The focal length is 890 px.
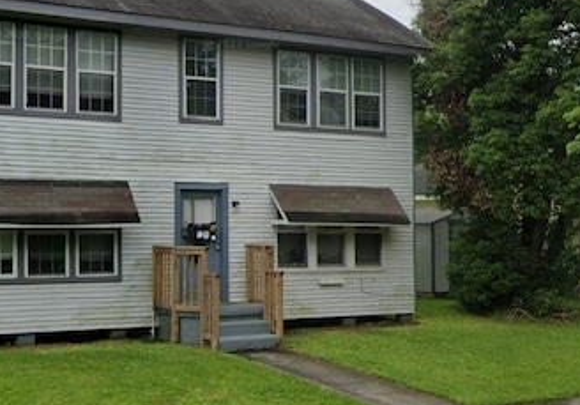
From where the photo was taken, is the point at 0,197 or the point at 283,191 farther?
the point at 283,191

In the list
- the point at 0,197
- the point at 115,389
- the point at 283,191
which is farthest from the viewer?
the point at 283,191

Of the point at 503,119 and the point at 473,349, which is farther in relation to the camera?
the point at 503,119

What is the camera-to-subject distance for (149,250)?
15725 millimetres

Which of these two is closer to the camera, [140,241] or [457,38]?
[140,241]

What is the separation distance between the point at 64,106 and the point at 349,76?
5.94 metres

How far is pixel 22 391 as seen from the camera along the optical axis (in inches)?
413

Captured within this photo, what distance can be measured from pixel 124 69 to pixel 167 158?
1739 millimetres

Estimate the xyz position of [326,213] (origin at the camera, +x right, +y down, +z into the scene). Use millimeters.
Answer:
(681, 197, 16804)

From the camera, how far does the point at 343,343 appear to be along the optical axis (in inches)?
594

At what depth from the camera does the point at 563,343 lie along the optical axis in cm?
1555

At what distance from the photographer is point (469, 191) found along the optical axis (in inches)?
819

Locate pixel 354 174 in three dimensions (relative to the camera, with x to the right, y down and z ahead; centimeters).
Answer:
(129, -57, 1788)

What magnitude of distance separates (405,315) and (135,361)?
7.46m

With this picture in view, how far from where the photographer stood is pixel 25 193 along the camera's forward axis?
560 inches

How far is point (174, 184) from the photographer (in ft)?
52.4

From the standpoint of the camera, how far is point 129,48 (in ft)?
51.1

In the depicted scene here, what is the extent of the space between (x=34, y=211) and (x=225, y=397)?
515 centimetres

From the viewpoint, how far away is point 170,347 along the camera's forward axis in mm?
14064

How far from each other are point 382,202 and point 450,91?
15.1ft

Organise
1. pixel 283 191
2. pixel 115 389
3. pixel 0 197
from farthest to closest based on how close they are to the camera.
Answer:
1. pixel 283 191
2. pixel 0 197
3. pixel 115 389

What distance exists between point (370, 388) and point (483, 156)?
8.28 meters

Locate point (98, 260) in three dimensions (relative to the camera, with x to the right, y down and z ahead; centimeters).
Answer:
(-331, 100, 1525)
